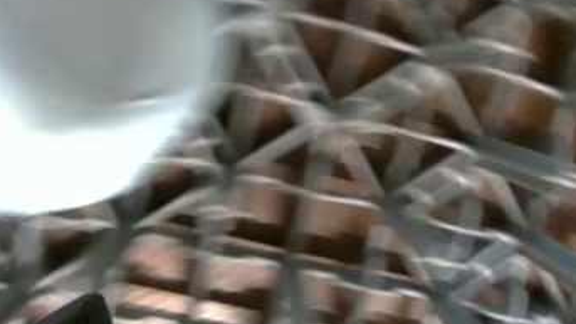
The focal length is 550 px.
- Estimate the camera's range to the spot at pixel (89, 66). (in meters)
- ~0.16 m
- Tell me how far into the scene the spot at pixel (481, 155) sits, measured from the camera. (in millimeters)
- ~261 mm
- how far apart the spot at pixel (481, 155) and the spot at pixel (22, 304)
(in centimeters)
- ~22 cm
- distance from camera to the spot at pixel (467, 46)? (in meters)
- ~0.25 m
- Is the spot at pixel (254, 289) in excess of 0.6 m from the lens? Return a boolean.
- False
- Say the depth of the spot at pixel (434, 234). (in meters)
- ~0.27 m
